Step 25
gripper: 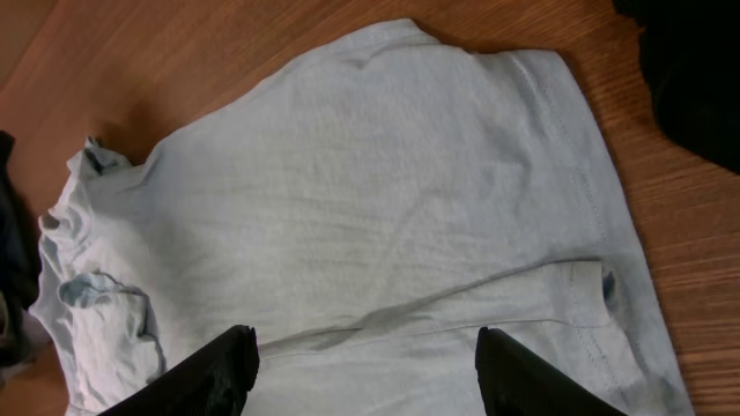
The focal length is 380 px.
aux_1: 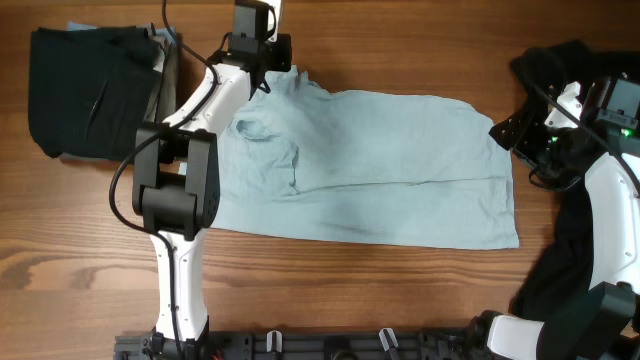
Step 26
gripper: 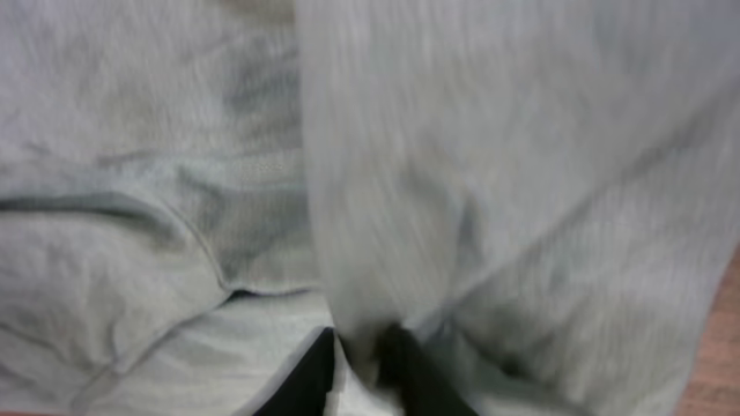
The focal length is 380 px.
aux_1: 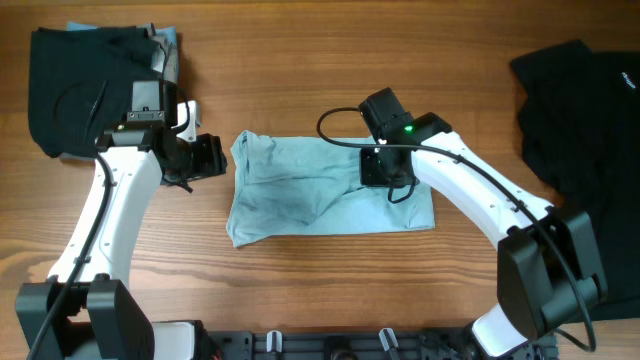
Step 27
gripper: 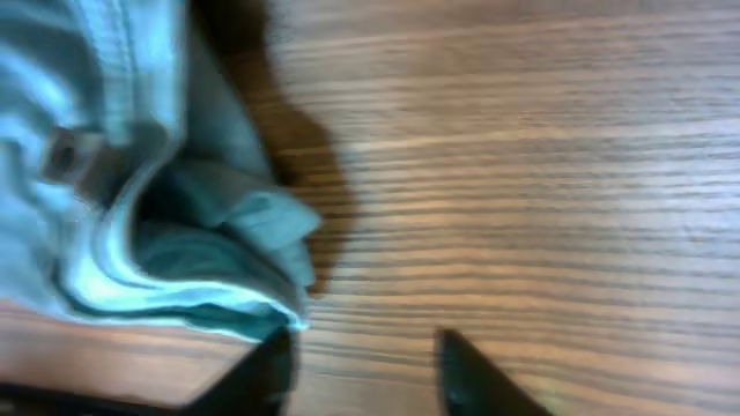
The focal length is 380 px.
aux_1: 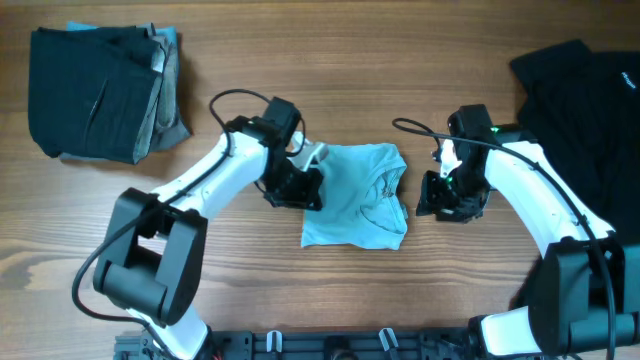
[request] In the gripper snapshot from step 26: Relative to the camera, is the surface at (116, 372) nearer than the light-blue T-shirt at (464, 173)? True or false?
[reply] false
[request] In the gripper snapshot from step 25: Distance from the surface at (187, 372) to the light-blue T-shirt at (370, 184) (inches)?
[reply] 8.0 inches
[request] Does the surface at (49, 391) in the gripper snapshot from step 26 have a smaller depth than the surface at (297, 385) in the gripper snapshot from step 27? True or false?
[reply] true
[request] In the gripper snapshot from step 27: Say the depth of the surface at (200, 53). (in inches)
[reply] 4.5 inches
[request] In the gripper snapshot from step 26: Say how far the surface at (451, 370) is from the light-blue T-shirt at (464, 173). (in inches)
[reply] 3.2 inches
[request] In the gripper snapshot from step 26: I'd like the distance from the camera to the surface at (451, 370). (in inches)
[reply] 6.1 inches
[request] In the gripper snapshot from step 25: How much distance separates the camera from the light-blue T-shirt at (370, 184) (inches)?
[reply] 10.3 inches
